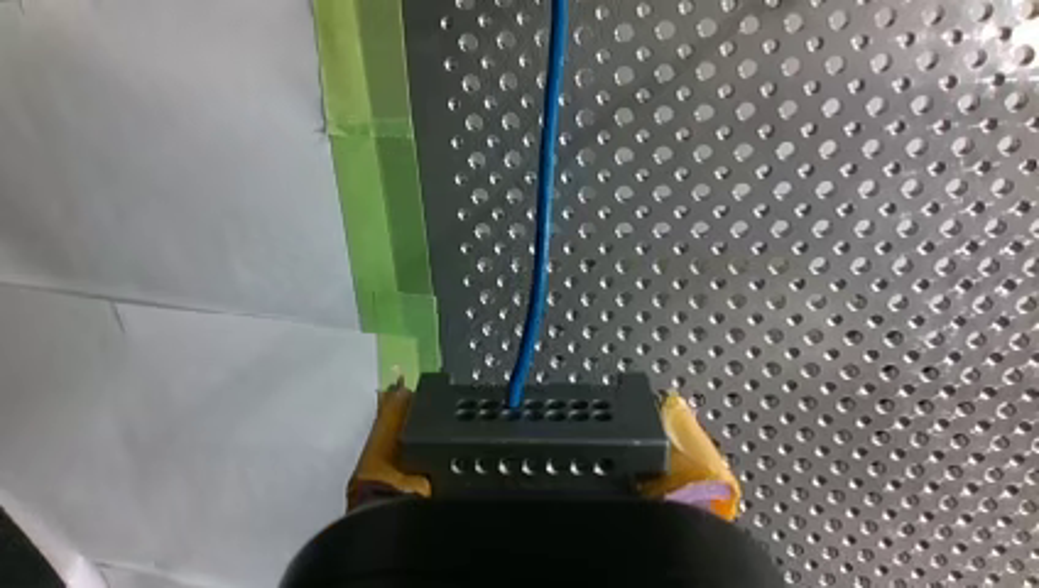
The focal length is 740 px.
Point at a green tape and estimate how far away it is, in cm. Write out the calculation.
Location: (376, 214)
Edge pixels: (340, 194), (420, 184)
Apparent size = √((420 − 340)² + (194 − 184)²) = 81 px
Actual size ≈ 4.9 cm
Distance from the camera = focal length × actual size ÷ apparent size = 740 × 4.9 ÷ 81 = 44.8 cm
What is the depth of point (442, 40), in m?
0.384
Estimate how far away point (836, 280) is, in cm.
39.2
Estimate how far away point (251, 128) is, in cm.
42.5
